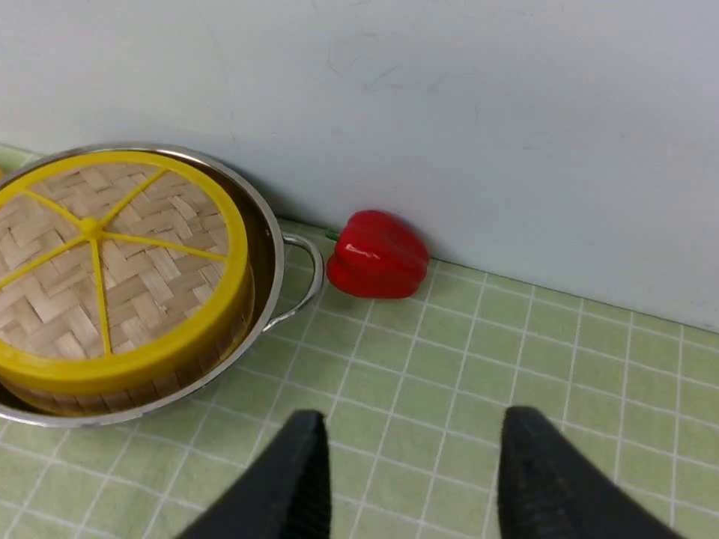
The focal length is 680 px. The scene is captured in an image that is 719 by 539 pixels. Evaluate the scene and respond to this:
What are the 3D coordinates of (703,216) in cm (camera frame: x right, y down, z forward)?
(27.3, -4.2, 52.9)

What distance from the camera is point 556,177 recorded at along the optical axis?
54.2 cm

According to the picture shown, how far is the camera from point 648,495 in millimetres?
540

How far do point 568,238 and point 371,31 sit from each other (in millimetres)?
252

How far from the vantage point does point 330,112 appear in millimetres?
559

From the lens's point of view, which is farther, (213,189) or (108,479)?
(213,189)

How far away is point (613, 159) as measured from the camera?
0.510 meters

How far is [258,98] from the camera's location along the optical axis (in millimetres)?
570

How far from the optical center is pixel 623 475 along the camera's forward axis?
0.549m

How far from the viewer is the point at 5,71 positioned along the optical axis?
25.13 inches

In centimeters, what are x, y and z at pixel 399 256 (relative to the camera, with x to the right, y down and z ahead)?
(3.6, -1.2, 60.1)

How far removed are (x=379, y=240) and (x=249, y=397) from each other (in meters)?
0.175

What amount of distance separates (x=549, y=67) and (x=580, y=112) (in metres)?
0.044

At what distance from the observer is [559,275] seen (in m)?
0.640

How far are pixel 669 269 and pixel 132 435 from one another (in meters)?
0.475

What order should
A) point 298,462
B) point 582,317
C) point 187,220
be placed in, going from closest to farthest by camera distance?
point 298,462, point 187,220, point 582,317

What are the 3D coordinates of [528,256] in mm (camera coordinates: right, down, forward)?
(158, -12, 631)

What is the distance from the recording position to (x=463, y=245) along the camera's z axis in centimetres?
64.7

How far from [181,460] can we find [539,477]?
0.497 metres

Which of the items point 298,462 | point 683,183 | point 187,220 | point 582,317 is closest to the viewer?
point 298,462

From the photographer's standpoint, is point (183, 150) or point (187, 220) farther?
point (183, 150)

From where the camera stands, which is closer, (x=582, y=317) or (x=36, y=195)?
(x=36, y=195)

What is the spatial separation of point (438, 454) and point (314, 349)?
0.143 meters
